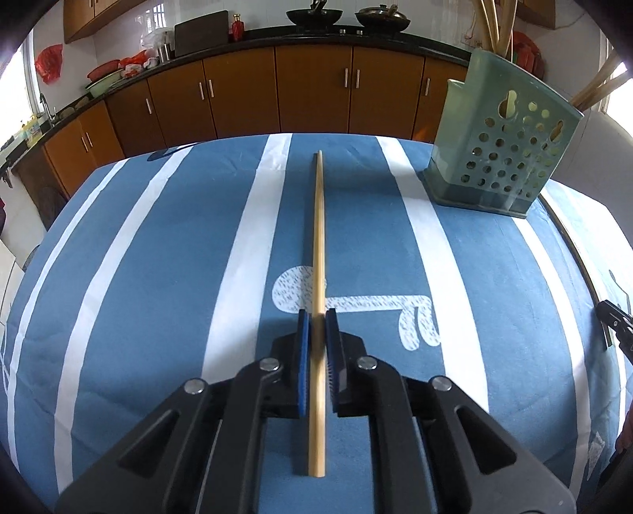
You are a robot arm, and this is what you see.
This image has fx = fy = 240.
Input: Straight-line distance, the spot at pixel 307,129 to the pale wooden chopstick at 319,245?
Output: It's about 126.6 centimeters.
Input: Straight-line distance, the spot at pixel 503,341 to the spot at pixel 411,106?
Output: It's about 135.0 centimeters.
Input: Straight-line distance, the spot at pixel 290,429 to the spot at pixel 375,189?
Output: It's about 19.0 centimeters.
